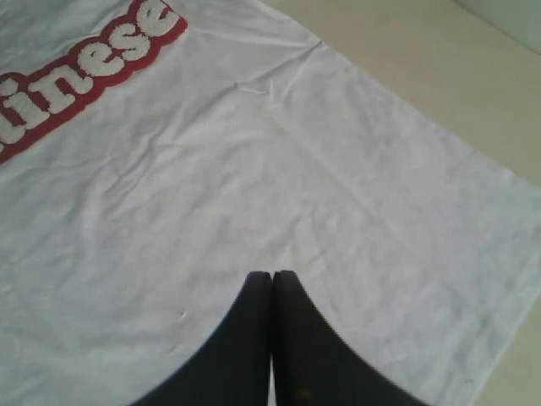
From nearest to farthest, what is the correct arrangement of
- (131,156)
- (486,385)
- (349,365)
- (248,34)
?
(349,365)
(486,385)
(131,156)
(248,34)

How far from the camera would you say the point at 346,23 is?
0.455 m

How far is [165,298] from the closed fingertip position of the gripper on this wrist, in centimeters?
22.8

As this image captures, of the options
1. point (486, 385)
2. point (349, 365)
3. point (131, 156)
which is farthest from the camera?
point (131, 156)

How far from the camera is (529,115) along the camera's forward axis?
41.3 centimetres

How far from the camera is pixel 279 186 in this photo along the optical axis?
36.9 centimetres

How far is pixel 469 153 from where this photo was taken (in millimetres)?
391

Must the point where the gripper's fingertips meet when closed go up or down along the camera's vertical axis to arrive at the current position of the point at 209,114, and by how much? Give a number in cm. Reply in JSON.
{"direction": "up", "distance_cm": 10.2}

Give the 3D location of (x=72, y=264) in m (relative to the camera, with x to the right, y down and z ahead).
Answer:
(-0.156, 0.062, 0.333)

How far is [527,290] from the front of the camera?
0.341 m

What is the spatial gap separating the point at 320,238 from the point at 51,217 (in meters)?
0.224

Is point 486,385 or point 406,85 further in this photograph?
point 406,85

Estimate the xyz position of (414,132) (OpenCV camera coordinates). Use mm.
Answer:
(139, -51, 399)

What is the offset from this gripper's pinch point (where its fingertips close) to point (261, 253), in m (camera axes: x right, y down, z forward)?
(-0.008, 0.022, 0.223)

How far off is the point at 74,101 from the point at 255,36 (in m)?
0.191

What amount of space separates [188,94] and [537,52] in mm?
370

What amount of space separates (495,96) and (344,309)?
0.268 m

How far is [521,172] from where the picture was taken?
0.385 metres

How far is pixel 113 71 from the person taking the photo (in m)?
0.411

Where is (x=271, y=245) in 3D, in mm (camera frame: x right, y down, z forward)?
(2, 49, 346)

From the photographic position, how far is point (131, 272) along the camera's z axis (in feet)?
1.092

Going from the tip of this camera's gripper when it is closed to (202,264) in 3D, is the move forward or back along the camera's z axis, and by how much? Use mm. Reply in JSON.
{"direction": "forward", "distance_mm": 218}

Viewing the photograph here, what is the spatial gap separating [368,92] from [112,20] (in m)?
0.275

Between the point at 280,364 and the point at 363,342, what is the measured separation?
250mm

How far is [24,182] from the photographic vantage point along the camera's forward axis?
360mm

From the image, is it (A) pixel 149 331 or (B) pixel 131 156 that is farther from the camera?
(B) pixel 131 156

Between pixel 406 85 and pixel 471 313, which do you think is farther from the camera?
pixel 406 85
